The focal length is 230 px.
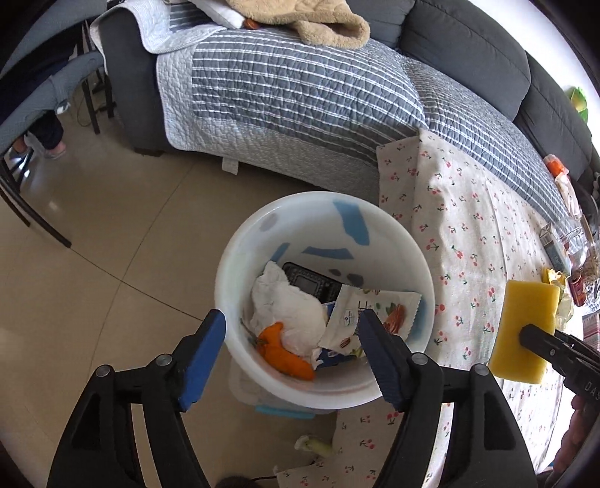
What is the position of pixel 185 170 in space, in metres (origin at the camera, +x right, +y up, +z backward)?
(-0.302, 0.230, -0.563)

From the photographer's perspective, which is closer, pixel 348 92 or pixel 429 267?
pixel 429 267

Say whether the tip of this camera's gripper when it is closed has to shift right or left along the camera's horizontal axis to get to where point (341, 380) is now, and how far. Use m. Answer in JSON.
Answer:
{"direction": "right", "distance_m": 0.041}

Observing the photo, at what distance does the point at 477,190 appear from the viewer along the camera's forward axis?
24.9 centimetres

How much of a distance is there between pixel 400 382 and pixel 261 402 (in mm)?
271

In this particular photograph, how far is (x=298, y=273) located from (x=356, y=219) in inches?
3.55

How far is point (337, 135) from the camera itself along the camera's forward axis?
36.3 centimetres

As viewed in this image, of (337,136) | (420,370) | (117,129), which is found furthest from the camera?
(117,129)

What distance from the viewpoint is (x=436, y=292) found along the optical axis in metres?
0.18

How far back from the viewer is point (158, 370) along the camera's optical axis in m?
0.06

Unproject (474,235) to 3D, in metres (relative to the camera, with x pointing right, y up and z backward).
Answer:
(0.216, 0.021, -0.211)

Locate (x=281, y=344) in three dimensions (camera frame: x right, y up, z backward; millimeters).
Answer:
(-12, -90, -215)

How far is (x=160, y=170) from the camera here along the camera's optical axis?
0.55 meters

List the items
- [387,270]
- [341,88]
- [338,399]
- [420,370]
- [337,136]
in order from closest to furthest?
1. [420,370]
2. [338,399]
3. [387,270]
4. [341,88]
5. [337,136]

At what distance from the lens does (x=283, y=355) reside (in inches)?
8.15

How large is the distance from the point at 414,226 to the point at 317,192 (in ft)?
0.41

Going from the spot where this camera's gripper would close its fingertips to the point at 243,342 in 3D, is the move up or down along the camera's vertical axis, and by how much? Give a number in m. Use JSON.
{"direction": "down", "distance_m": 0.028}

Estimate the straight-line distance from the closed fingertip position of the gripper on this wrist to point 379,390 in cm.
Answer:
8.9

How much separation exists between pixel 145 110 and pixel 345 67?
0.47 meters

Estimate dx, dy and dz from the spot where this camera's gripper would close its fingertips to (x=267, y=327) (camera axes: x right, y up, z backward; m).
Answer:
(-0.026, -0.040, -0.093)

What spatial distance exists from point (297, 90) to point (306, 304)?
0.33 metres

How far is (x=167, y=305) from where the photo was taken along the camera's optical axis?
1.360ft

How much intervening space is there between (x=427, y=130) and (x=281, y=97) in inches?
10.10

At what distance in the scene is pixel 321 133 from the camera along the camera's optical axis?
369 millimetres

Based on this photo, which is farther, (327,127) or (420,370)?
(327,127)

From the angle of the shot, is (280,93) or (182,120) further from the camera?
(182,120)

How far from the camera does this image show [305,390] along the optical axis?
13.9 cm
